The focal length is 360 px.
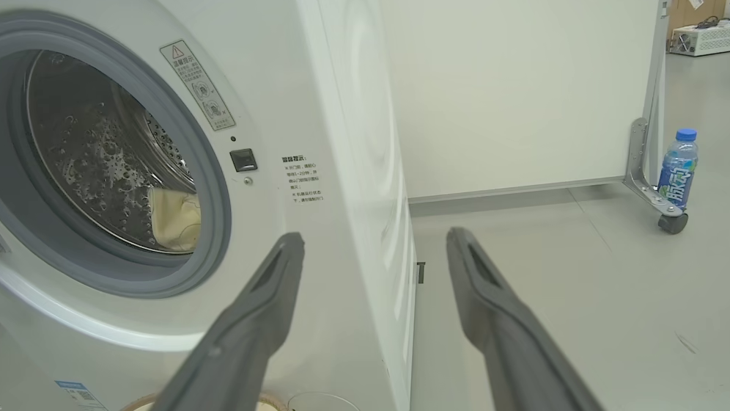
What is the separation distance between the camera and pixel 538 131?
34.46 inches

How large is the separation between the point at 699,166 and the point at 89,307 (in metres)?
1.491

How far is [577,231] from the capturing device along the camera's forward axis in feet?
2.916

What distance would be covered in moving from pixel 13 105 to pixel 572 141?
105.0 cm

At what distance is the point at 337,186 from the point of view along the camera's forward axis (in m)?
0.334

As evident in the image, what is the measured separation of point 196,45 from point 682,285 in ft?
3.009

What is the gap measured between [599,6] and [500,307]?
92.4 centimetres

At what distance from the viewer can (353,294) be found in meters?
0.396

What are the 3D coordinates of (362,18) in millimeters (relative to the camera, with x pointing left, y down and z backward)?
(2, -229, -434)

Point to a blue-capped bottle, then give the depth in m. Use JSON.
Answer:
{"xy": [676, 169], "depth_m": 0.814}

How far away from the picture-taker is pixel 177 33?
301mm

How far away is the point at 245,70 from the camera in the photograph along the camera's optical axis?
0.294 metres

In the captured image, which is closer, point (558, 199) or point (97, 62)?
point (97, 62)

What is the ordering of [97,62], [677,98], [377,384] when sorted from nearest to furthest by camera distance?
1. [97,62]
2. [377,384]
3. [677,98]

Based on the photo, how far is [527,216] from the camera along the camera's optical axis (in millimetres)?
981

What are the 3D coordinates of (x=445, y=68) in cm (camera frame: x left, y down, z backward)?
(-18.9, -31.8, -82.1)

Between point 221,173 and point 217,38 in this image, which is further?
point 221,173

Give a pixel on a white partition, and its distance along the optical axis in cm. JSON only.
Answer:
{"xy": [517, 63], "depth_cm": 80.1}

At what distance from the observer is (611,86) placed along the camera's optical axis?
2.657 ft
